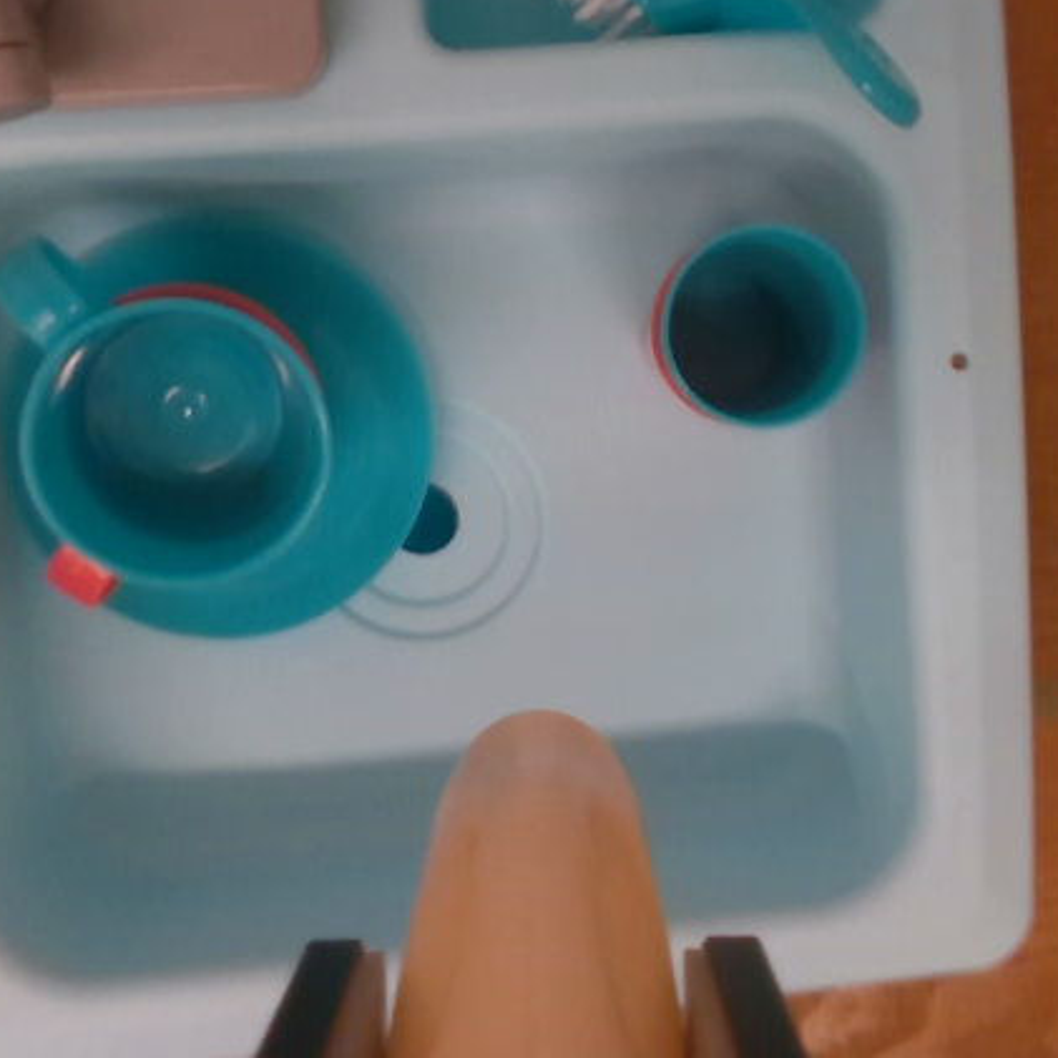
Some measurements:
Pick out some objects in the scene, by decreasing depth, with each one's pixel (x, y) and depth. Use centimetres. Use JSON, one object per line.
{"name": "teal plate", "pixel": [370, 370], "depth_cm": 36.1}
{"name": "teal cup", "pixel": [762, 325], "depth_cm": 35.8}
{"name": "brown toy faucet", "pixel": [539, 921], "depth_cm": 13.0}

